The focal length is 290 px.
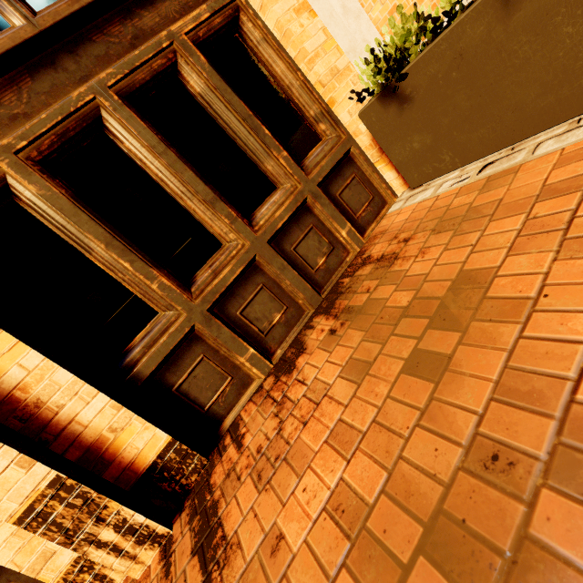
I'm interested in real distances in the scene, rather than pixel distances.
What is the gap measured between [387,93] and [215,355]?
238cm

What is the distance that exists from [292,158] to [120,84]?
1.36 metres

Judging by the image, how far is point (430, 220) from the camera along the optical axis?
218 cm

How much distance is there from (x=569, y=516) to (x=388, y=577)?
0.52m

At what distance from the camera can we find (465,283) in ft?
4.83

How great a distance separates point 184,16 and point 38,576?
152 inches

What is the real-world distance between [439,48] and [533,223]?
4.06 ft

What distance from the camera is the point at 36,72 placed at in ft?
6.19

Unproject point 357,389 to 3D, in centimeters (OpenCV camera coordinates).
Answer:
(34, 50, 150)

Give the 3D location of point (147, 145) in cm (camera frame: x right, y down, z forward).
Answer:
(-103, -104, 207)

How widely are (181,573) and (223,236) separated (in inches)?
82.5

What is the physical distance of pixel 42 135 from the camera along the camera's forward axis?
6.06 feet

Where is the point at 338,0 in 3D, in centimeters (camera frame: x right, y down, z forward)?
(39, -244, 245)

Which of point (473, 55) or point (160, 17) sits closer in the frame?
point (473, 55)

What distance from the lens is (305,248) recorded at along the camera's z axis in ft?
8.67

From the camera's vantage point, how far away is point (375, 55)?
196 centimetres

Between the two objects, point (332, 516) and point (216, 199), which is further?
point (216, 199)

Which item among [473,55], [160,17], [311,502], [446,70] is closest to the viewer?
[311,502]

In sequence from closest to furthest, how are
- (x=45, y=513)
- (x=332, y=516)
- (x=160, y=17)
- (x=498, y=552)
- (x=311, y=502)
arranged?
(x=498, y=552) → (x=332, y=516) → (x=311, y=502) → (x=45, y=513) → (x=160, y=17)

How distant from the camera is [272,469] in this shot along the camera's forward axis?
1543 millimetres

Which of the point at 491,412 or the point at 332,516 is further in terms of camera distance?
the point at 332,516

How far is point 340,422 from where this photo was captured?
1.43 meters

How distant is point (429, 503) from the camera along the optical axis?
3.01ft
